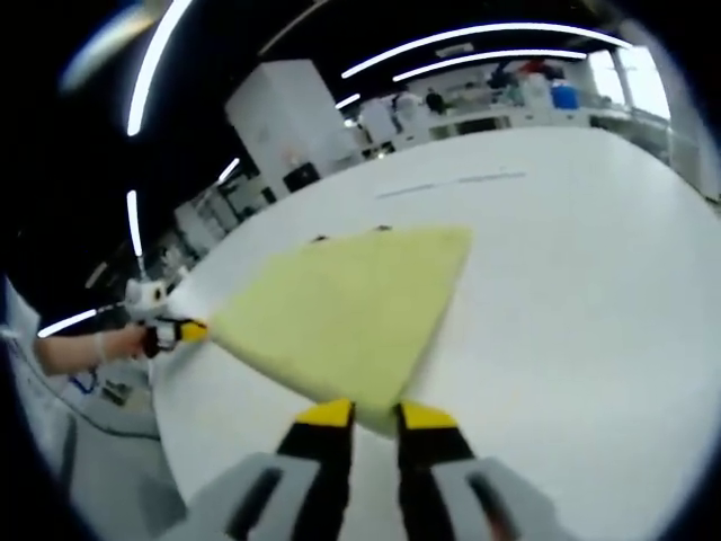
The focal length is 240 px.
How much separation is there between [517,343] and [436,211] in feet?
0.768

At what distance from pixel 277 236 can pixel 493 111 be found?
2368mm

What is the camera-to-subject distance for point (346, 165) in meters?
2.581

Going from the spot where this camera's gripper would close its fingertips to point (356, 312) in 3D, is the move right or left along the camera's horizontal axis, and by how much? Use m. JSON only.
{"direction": "left", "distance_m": 0.024}

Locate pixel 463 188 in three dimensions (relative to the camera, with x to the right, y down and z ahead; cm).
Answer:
(14.8, -16.5, 33.4)

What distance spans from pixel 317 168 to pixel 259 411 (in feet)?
9.272

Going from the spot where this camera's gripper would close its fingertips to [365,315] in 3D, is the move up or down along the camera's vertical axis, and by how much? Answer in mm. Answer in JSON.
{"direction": "up", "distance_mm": 35}

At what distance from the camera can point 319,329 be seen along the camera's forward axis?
0.212m

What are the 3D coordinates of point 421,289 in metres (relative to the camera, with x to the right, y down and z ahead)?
(0.043, -0.002, 0.196)

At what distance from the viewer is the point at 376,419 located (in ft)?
0.415

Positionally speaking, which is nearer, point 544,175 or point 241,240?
point 544,175

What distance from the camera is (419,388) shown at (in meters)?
0.134

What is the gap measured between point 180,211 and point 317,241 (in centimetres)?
619.4

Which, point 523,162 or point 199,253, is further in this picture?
point 199,253

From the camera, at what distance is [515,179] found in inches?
11.51

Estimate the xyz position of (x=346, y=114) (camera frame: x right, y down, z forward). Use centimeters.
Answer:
(-58.1, -413.7, 437.0)

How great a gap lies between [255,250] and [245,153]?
3.091m

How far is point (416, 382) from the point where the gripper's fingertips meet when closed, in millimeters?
20

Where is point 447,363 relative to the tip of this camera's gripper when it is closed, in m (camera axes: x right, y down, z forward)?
(0.037, -0.010, 0.012)

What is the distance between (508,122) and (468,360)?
2.352 m

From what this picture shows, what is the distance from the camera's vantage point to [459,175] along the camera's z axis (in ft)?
1.290

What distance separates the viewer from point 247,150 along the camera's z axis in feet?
8.381

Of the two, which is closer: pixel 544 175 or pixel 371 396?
pixel 371 396

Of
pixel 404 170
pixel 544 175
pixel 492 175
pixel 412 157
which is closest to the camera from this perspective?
pixel 544 175

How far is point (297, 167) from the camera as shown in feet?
8.252

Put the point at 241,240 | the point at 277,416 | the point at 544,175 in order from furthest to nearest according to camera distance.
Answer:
the point at 241,240
the point at 544,175
the point at 277,416

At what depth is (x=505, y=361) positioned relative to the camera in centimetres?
12.1
